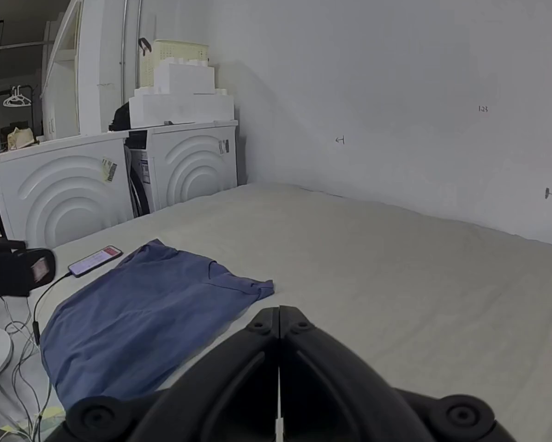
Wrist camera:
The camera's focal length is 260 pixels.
> From where this photo was taken, how far away is the surface at x=296, y=253?
697 mm
> Relative to the camera, is the surface at x=501, y=173 farther off than the surface at x=174, y=321? (yes/no)
yes
> Give an estimate of the distance between the surface at x=243, y=123 and the surface at x=271, y=162.
330 mm
> Give me the depth of the surface at x=427, y=211.
1035 mm
> From the camera, how far is the surface at x=271, y=162?
1508 mm
> Report the depth value at the surface at x=353, y=188.
1235 mm
